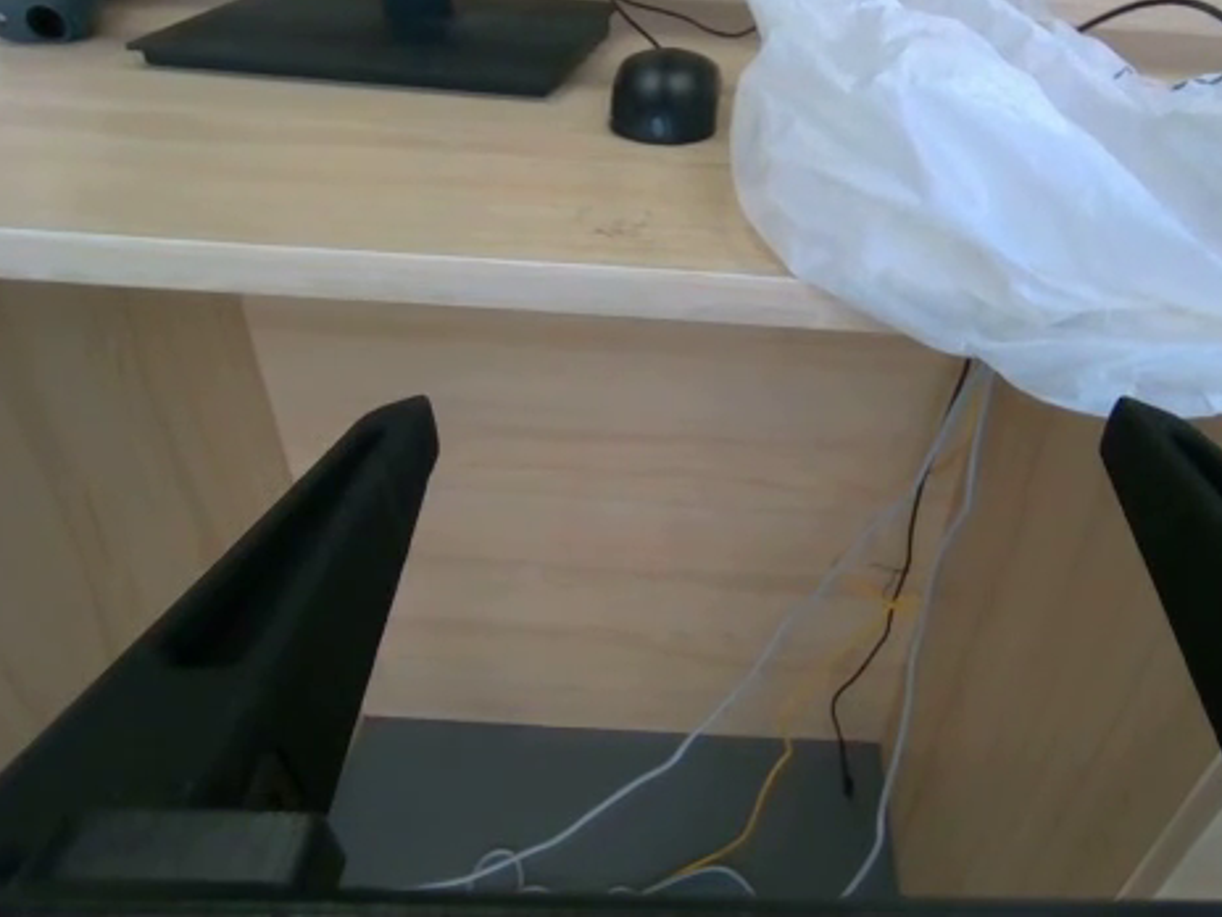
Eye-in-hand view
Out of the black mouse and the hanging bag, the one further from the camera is the black mouse.
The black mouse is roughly 50mm across.
